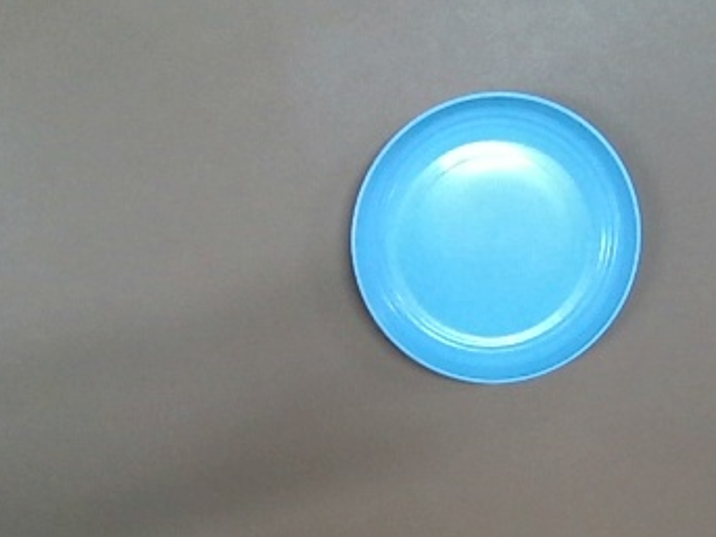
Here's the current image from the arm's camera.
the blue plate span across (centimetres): 19.8
